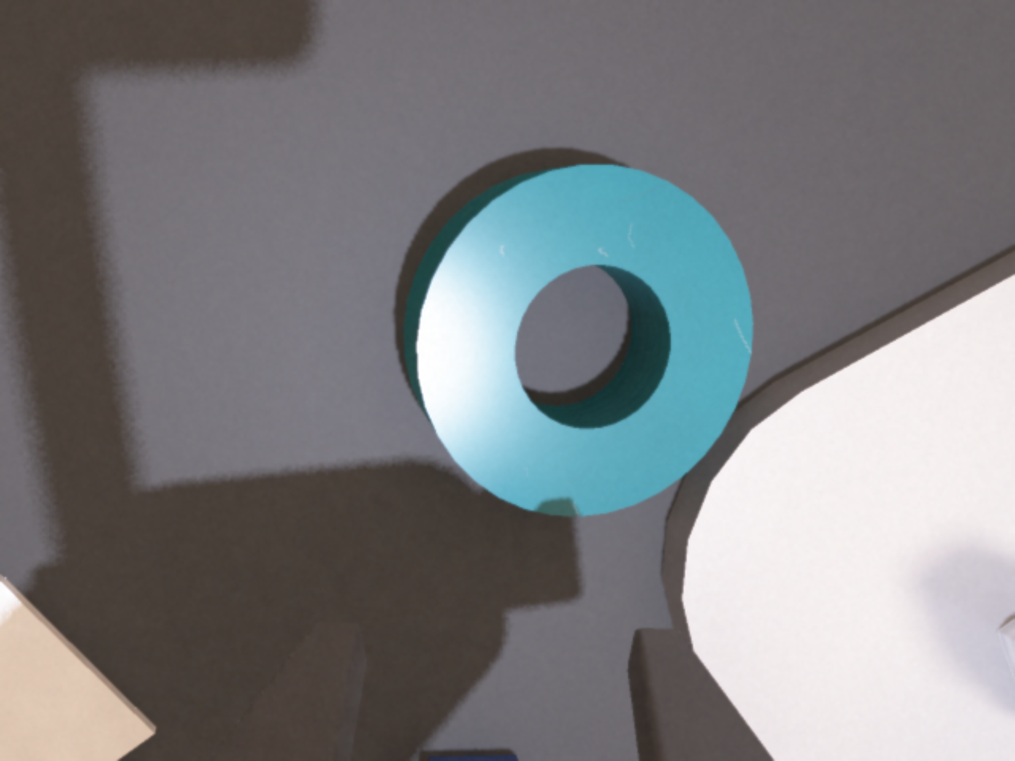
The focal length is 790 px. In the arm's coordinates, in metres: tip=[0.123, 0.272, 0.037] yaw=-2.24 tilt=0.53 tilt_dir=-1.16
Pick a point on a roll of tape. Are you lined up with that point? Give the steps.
Roll of tape: at (655, 374)
Going straight down, the gripper lands at: (440, 524)
Offset right in the image ≈ 0.041 m
Offset up in the image ≈ 0.035 m
Image right, in the arm's axes = (cos(yaw), sin(yaw)) = (cos(-2.24), sin(-2.24)) = (-0.620, -0.784)
Image up, in the arm's axes = (-sin(yaw), cos(yaw)) = (0.784, -0.620)
Move = offset right · image right + offset up · image up = 0.041 · (-0.620, -0.784) + 0.035 · (0.784, -0.620) = (0.002, -0.054) m
Goal = tip + move = (0.123, 0.272) + (0.002, -0.054) = (0.125, 0.218) m
Distance to move = √(0.002² + (-0.054)²) = 0.054 m
Lined up (within 0.02 m)? 0.054 ≥ 0.02, so no
